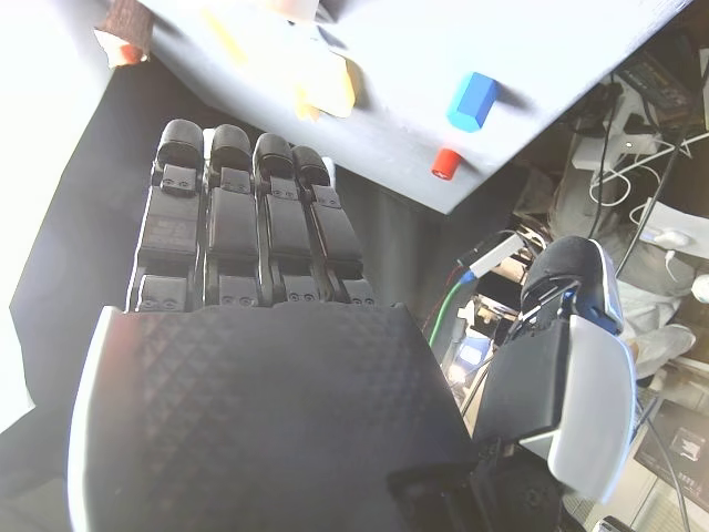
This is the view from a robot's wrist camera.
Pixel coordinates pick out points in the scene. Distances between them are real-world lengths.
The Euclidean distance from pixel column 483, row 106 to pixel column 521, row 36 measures 0.06 metres.
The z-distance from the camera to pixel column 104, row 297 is 0.62 metres.
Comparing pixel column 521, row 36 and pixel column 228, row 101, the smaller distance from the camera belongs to pixel column 521, row 36.
